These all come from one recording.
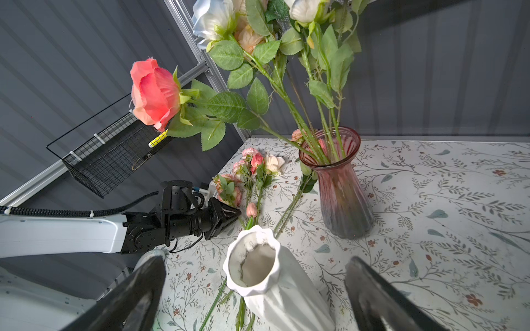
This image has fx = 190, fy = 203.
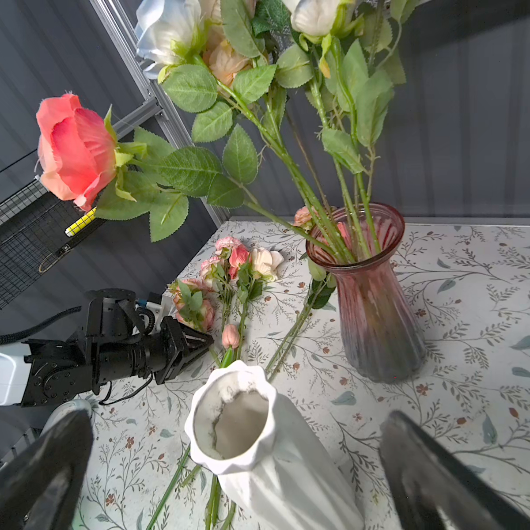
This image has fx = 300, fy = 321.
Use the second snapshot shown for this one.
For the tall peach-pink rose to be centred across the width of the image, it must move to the right.
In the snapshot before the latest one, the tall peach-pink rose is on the left.
